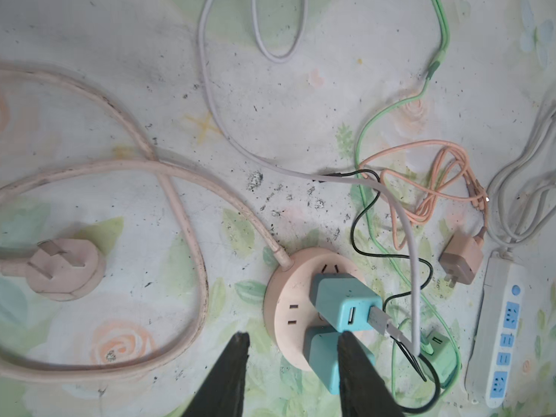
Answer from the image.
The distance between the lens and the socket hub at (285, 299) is 0.215 m.
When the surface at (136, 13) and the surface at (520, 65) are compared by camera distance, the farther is the surface at (520, 65).
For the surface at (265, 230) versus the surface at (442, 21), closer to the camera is the surface at (265, 230).
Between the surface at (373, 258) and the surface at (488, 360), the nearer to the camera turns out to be the surface at (373, 258).
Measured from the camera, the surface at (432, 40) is 0.303 m away.
